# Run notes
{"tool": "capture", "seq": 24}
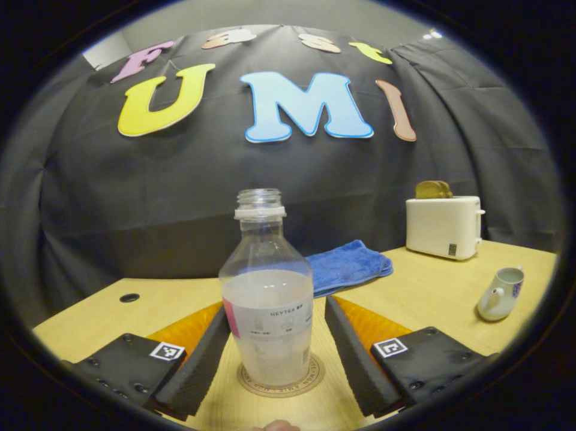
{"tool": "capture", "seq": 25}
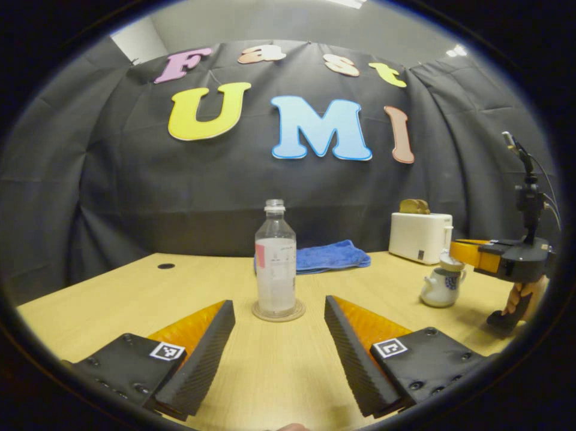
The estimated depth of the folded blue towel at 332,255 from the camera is 556 millimetres.
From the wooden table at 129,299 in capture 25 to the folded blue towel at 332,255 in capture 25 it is 550 millimetres.
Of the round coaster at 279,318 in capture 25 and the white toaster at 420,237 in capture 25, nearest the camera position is the round coaster.
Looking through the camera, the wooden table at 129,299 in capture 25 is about 253 millimetres away.
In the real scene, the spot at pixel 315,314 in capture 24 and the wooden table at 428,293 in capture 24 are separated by 214 millimetres, point to point.
